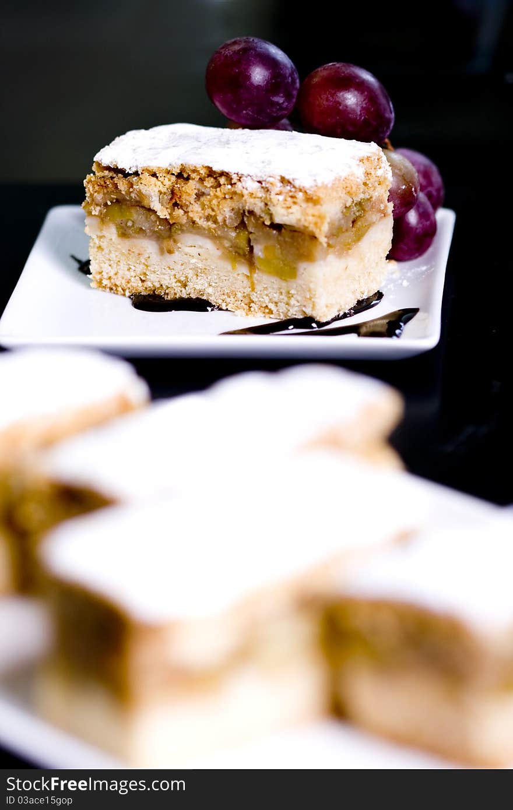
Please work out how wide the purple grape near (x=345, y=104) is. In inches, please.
1.0 inches
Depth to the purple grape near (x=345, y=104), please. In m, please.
0.396 metres
